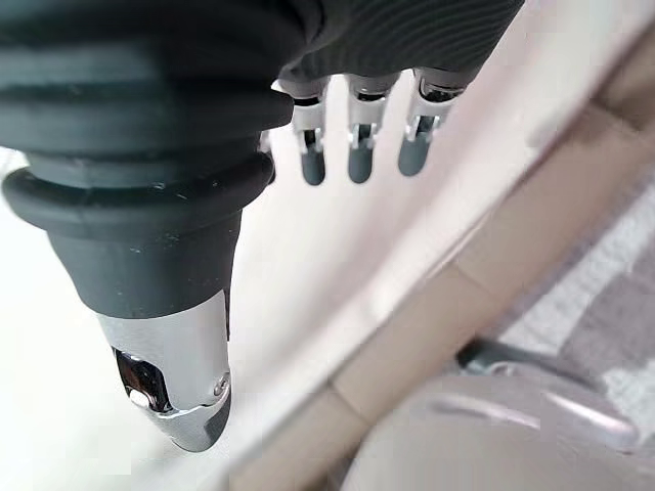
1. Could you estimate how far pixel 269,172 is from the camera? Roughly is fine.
About 7cm
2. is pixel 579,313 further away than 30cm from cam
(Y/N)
Y
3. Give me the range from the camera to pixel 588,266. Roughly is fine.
About 53cm
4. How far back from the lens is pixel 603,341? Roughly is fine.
About 50cm
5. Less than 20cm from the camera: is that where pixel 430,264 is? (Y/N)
N
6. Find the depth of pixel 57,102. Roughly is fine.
About 4cm
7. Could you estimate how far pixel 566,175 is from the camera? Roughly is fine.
About 35cm
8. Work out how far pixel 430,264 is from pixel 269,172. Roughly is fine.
About 31cm
